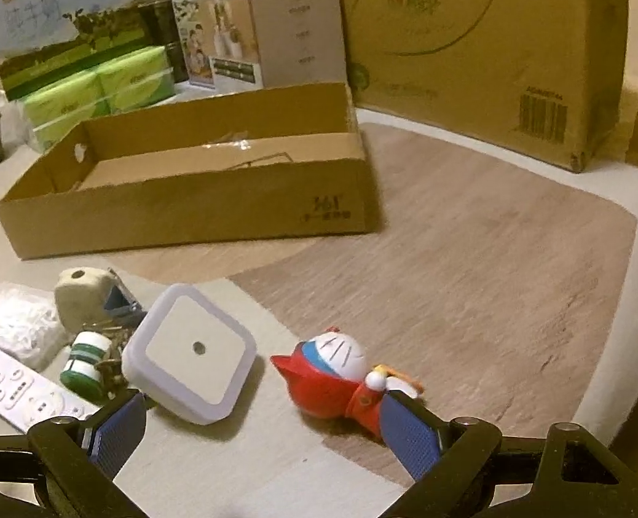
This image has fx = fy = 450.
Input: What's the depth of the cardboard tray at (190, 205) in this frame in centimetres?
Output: 35.2 cm
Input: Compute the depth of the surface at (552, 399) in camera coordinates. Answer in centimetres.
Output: 23.2 cm
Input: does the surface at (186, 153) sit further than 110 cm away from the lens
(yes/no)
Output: no
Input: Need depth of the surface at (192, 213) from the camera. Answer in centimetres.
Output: 35.7 cm
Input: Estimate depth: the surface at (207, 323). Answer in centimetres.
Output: 25.1 cm
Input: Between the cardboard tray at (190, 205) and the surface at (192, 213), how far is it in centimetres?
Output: 0.8 cm
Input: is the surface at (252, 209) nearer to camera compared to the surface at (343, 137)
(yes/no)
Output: yes
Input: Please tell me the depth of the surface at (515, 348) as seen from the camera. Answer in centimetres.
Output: 26.5 cm
